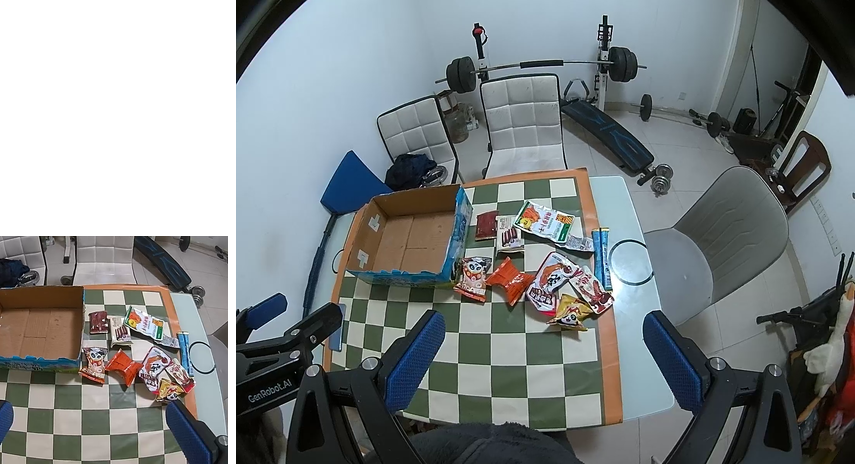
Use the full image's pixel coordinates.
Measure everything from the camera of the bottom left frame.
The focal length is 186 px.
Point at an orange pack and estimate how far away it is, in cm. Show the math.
Position in the image: (123, 366)
Opposite edges: (112, 357), (136, 376)
Span in the image = √((136 - 112)² + (376 - 357)²) = 31 px
True span ≈ 8.3 cm
Distance from the camera = focal length × true span / span in the image = 186 × 8.3 / 31 = 49.8 cm
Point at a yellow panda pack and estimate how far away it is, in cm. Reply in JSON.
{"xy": [170, 392], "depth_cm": 46.2}
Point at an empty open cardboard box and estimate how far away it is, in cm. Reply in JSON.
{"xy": [30, 332], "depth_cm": 55.9}
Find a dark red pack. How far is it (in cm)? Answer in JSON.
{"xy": [98, 322], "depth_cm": 57.4}
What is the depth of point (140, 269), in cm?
173.9
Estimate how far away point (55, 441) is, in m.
0.42
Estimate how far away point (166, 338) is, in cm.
55.2
